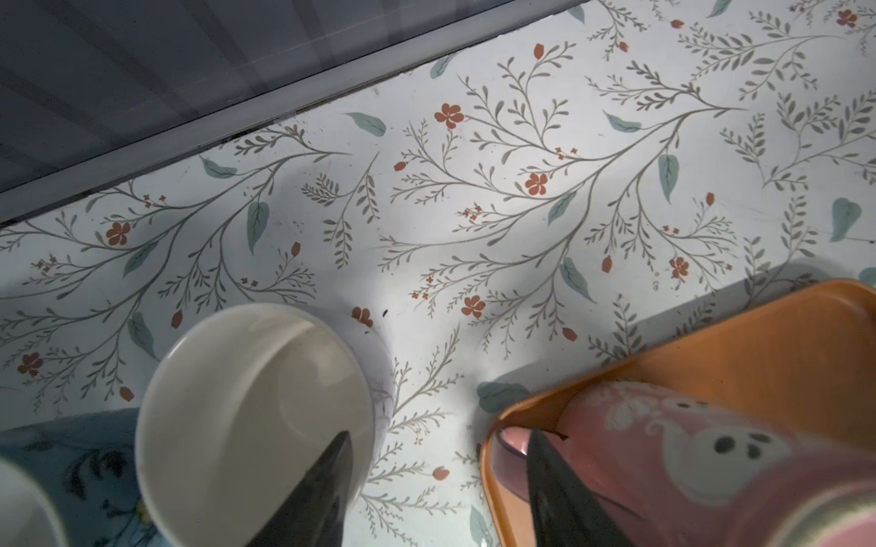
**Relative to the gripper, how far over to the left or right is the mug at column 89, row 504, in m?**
left 0.110 meters

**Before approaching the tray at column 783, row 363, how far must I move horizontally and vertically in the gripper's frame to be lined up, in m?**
right 0.217 meters, then down 0.045 meters

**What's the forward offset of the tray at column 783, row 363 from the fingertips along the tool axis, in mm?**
84 millimeters

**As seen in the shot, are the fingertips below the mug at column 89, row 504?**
no

